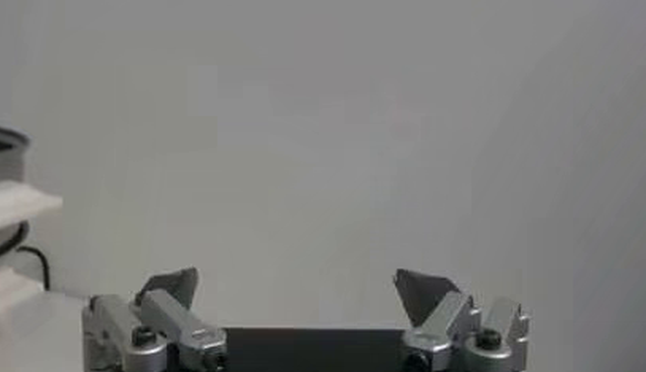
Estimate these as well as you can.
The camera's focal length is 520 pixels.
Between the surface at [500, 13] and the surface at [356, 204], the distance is 24.4cm.
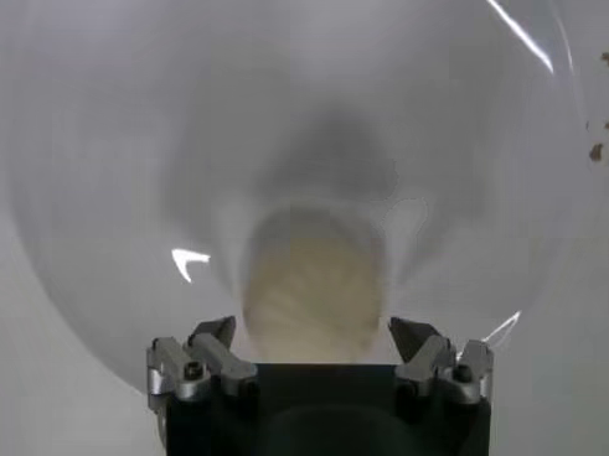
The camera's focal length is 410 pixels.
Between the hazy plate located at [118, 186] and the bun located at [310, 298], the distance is 13.2cm.
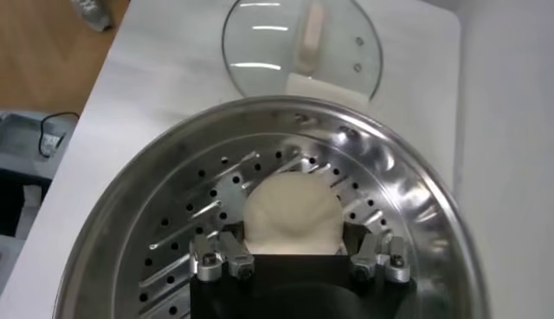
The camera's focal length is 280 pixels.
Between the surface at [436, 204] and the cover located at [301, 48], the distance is 31.5cm.
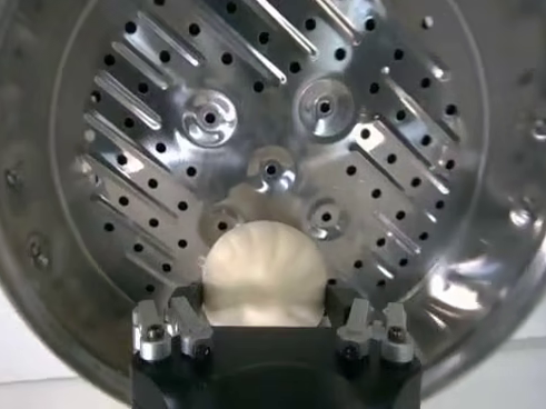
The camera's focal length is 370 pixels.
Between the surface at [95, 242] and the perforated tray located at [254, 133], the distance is 13.2cm.
